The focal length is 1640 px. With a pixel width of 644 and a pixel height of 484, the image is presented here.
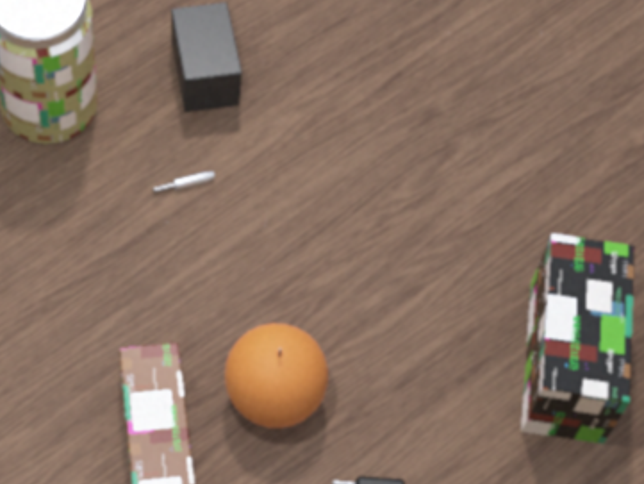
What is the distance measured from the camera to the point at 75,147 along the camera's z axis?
50.96 inches

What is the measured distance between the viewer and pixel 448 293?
125.9 centimetres

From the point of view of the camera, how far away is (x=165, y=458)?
113.5cm

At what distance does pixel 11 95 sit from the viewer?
4.069 ft

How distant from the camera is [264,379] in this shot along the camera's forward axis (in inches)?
44.96

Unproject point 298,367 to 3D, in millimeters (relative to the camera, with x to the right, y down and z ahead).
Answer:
(-16, 87, 1146)

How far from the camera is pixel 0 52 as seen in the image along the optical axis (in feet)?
3.92

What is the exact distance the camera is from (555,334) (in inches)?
45.75

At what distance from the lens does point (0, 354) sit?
3.948 feet

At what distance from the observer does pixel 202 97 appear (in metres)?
1.30

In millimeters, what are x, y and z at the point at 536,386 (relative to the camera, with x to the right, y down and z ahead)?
(150, 101, 1170)
